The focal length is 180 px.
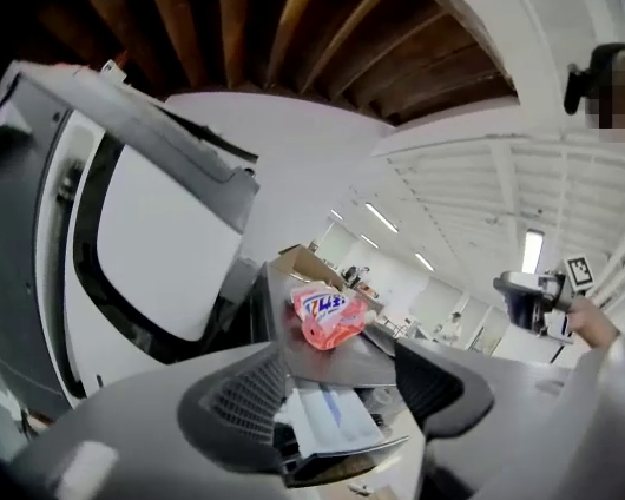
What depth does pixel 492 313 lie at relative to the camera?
358.1cm

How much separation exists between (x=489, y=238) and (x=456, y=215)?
68.8 centimetres

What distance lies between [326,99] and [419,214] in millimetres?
2721

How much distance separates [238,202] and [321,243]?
685.8 centimetres

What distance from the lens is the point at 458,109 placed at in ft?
2.901

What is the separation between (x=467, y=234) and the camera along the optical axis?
7.922 feet

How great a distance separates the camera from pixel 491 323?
3493 millimetres

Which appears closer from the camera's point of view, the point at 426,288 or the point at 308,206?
the point at 308,206

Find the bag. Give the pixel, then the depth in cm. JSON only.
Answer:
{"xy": [330, 316], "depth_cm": 39.2}

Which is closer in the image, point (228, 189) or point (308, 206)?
point (228, 189)

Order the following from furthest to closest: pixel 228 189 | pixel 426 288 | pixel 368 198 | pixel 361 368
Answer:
1. pixel 426 288
2. pixel 368 198
3. pixel 361 368
4. pixel 228 189

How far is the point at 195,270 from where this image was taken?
0.295m

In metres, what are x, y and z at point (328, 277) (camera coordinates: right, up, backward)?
(0.125, -0.222, -1.400)

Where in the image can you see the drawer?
(333, 422)

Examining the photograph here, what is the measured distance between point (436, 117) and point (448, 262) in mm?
4225

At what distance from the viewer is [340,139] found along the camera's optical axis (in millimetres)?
1475

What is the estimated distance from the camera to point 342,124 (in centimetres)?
142.3

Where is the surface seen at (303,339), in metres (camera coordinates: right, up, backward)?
(-0.022, -0.191, -0.357)

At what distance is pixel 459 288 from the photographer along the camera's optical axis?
4543mm
